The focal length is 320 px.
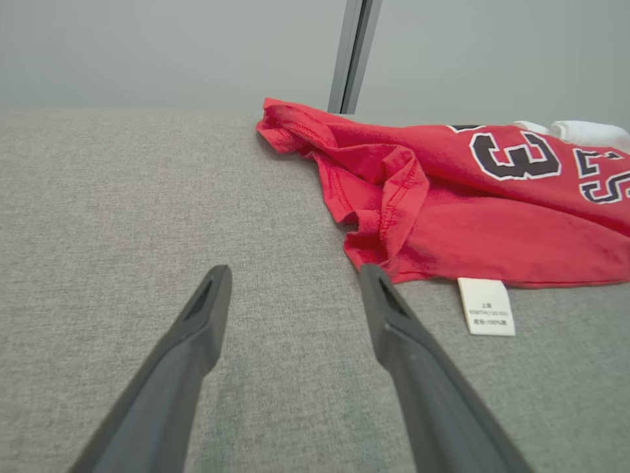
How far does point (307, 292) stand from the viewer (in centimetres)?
16.6

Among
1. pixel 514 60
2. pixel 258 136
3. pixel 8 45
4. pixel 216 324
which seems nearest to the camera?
pixel 216 324

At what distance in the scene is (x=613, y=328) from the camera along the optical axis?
0.189 metres

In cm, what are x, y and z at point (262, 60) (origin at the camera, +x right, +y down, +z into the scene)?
(-9.3, -31.2, 56.1)

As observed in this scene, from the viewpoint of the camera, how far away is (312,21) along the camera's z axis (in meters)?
0.539

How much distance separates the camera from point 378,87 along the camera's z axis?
655 mm

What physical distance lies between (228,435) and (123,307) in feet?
0.241

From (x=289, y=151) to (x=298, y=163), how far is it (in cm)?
1.3

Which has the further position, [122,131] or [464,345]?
[122,131]

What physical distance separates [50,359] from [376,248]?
0.158 metres

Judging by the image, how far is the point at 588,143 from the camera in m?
0.309

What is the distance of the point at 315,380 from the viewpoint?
13.7cm

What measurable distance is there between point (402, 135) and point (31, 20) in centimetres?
57.4

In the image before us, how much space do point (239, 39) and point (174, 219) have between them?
46.9 centimetres

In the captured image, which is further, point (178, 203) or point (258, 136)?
point (258, 136)

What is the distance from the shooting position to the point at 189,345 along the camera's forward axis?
7.4 cm

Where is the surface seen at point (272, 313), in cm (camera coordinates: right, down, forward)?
(-2.0, 3.6, 15.4)

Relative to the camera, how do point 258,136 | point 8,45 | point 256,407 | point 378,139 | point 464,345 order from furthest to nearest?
point 8,45, point 258,136, point 378,139, point 464,345, point 256,407

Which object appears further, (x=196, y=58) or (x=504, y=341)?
(x=196, y=58)

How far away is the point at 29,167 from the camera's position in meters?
0.210

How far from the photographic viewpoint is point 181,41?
50.7 cm

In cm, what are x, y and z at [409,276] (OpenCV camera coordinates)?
(5.2, 2.2, 18.2)

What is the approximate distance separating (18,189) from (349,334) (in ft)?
0.718
